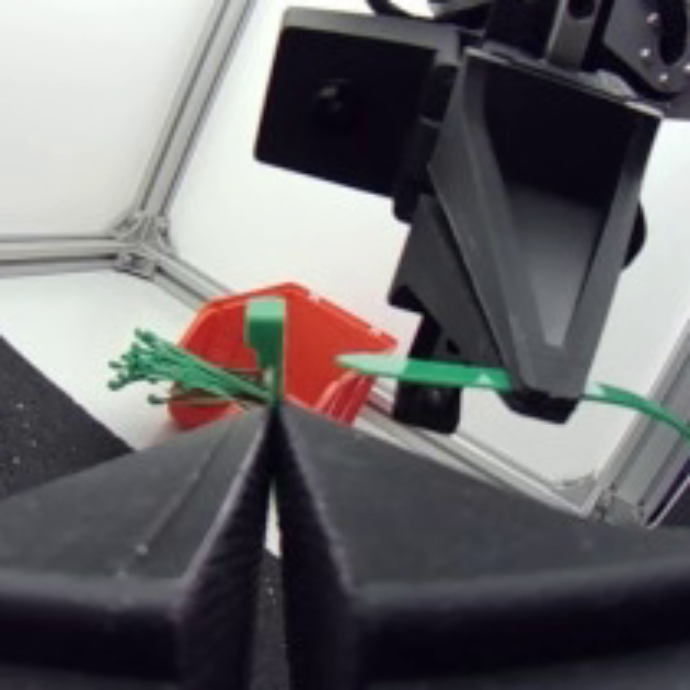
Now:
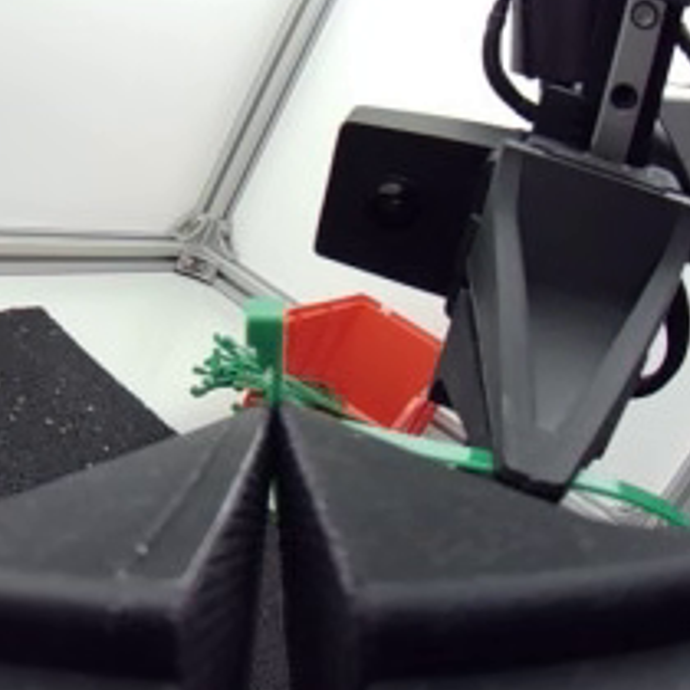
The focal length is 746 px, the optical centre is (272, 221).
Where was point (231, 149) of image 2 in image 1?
[165, 146]
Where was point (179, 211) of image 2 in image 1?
[116, 210]
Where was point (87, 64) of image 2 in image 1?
[12, 72]
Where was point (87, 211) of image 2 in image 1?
[23, 215]
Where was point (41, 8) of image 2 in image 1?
out of view
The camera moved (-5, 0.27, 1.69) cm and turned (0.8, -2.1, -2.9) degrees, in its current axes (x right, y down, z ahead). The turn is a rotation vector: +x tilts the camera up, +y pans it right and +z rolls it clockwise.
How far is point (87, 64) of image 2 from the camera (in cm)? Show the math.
In image 1: (12, 72)
Lens distortion: too large to triangulate
Depth ≈ 75.4 cm
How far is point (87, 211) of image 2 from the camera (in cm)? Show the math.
In image 1: (23, 215)
Lens distortion: too large to triangulate
Depth ≈ 86.7 cm
